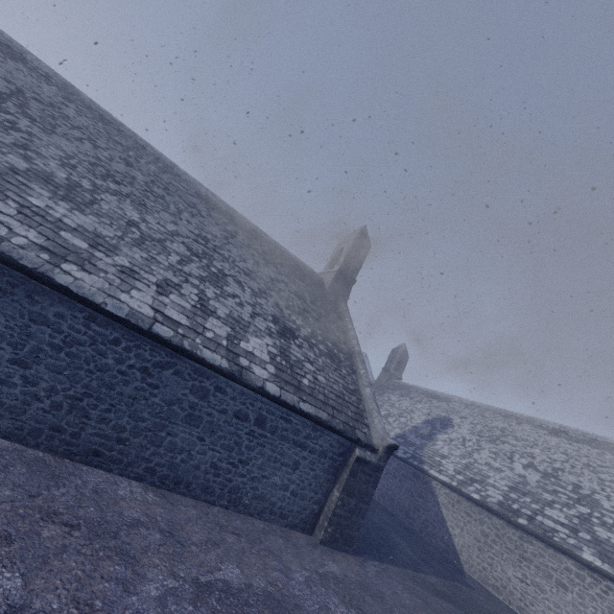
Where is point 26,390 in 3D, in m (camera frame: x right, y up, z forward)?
(-5.26, -1.57, 5.75)

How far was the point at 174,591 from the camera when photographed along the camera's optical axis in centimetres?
431

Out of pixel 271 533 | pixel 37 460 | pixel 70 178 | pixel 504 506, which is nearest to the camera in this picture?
pixel 37 460

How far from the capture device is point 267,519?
7.96 meters

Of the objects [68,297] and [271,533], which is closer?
[68,297]

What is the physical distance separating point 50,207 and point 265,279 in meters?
6.47

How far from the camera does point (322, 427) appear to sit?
29.0 ft

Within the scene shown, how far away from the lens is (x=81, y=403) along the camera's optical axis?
6141 mm

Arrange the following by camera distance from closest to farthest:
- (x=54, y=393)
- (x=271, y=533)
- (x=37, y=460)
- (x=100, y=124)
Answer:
(x=37, y=460), (x=54, y=393), (x=271, y=533), (x=100, y=124)

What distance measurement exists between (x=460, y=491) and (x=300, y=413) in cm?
1198

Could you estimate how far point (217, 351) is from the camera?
754cm

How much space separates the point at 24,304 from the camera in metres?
5.76

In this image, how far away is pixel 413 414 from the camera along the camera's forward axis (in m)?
23.4

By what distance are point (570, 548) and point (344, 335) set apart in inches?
446

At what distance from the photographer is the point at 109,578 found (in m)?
3.97

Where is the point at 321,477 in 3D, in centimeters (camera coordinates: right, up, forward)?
(42, -485, 875)

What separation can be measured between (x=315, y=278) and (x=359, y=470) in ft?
29.7

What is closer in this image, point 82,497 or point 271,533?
point 82,497

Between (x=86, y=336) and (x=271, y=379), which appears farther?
(x=271, y=379)

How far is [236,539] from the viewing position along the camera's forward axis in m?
6.41

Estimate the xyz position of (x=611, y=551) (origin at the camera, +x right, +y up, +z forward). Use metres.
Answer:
(10.91, -8.75, 11.00)

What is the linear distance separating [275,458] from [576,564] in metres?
12.2

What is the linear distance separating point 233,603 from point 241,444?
10.6ft
